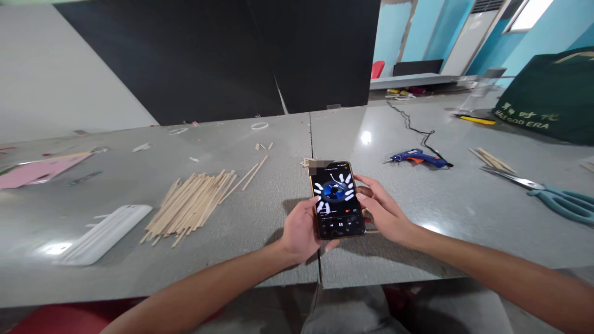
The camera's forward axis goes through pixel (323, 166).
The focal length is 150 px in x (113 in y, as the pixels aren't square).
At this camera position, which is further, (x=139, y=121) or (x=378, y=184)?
(x=139, y=121)

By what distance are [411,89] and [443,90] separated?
17.9 centimetres

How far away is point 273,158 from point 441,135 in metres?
0.614

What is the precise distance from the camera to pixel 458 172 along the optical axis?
40.8 centimetres

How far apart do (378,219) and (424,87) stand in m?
1.253

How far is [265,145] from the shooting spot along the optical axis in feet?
1.963

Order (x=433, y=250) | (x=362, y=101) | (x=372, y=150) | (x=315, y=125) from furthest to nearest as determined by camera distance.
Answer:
(x=362, y=101), (x=315, y=125), (x=372, y=150), (x=433, y=250)

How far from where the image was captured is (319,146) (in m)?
0.560

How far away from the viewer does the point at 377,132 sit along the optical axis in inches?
23.78

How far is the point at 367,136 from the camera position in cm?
59.0

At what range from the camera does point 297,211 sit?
8.98 inches

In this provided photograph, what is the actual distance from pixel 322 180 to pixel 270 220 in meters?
0.182

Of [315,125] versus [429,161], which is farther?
[315,125]

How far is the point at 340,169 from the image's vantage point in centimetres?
27.5

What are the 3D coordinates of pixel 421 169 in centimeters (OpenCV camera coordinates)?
(27.6, 1.2, 42.6)

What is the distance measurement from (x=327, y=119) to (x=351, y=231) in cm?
67.6

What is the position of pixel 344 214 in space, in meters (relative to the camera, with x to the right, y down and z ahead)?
(0.036, 0.108, 0.254)

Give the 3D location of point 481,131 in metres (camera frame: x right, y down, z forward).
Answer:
(0.586, -0.171, 0.559)

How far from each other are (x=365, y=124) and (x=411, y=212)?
512 mm

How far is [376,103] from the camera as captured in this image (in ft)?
2.859

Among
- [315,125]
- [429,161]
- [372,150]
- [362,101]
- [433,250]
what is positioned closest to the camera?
[433,250]

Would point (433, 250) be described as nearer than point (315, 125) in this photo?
Yes

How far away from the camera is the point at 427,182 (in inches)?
15.19
